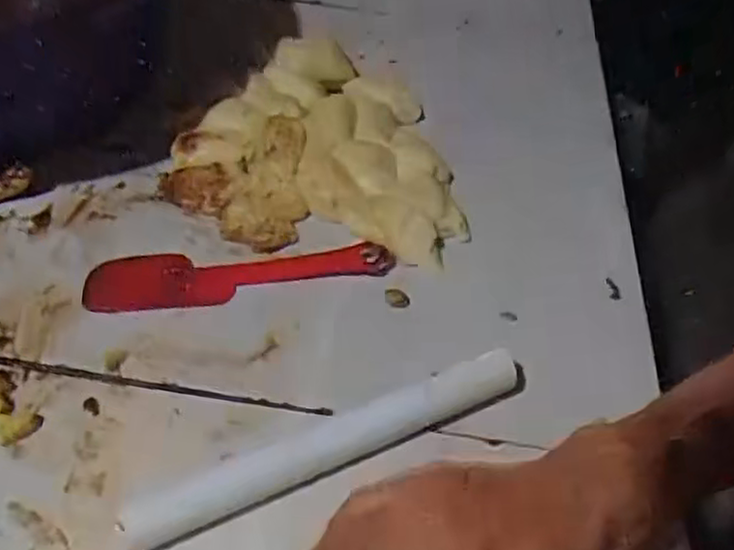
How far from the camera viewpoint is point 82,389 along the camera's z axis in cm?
42.3

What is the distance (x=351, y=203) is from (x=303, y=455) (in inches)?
8.27

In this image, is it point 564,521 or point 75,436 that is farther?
point 75,436

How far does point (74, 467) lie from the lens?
0.39 m

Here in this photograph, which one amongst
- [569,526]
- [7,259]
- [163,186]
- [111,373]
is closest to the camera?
[569,526]

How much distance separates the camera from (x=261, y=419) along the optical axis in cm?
41.8

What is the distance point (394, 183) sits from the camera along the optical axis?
0.54 metres

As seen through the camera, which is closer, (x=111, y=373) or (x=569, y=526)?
(x=569, y=526)

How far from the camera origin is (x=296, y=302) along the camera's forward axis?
1.550 feet

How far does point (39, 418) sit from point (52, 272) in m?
0.12

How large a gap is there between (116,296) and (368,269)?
172mm

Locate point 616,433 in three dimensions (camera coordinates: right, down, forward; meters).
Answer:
(0.116, 0.074, 0.337)

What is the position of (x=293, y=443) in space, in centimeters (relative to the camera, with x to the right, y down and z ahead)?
(-4.2, 9.5, 40.5)

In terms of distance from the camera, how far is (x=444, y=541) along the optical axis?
28.0cm

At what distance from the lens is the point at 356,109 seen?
0.59m

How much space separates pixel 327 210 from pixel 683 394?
280mm

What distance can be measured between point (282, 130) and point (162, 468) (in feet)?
0.91

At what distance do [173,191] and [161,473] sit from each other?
0.747 ft

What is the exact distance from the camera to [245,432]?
0.41 meters

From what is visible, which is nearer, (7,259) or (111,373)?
(111,373)

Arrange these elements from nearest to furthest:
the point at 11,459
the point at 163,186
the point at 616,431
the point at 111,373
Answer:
the point at 616,431 < the point at 11,459 < the point at 111,373 < the point at 163,186

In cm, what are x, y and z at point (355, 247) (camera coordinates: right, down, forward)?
(-0.8, -1.9, 50.6)

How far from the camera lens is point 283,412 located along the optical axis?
42.2 cm
